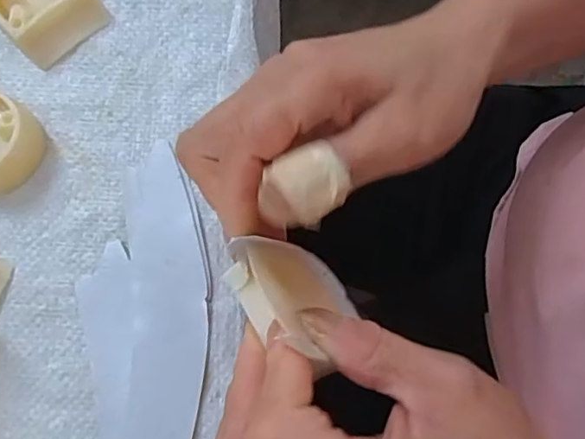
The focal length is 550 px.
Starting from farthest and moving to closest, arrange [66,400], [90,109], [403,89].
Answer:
[90,109] → [66,400] → [403,89]

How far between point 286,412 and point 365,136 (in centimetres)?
8.7

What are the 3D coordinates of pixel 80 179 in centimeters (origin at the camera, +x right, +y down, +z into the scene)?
(-10.4, -2.0, 26.6)

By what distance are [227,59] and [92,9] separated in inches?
2.83

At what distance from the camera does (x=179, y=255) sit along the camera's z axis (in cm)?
25.8

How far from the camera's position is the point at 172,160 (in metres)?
0.267

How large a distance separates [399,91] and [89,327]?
6.85 inches

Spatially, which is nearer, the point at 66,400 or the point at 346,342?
the point at 346,342

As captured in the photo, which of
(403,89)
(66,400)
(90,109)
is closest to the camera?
(403,89)

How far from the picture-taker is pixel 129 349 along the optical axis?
0.249m

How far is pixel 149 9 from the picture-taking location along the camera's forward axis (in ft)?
0.925

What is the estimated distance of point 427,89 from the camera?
182mm

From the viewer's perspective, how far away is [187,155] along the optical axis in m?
0.197

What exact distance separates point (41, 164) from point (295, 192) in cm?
15.8

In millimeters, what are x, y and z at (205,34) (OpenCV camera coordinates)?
(-46, -96, 283)

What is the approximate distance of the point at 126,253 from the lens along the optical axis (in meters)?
0.258

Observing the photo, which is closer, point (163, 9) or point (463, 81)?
point (463, 81)

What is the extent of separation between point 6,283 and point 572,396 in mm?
266

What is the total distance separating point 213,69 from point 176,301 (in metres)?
0.118

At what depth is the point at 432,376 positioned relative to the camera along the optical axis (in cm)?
17.5

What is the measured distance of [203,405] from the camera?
251 mm

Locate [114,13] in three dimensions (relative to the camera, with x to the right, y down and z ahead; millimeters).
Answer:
(-93, -107, 280)

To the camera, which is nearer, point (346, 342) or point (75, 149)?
point (346, 342)
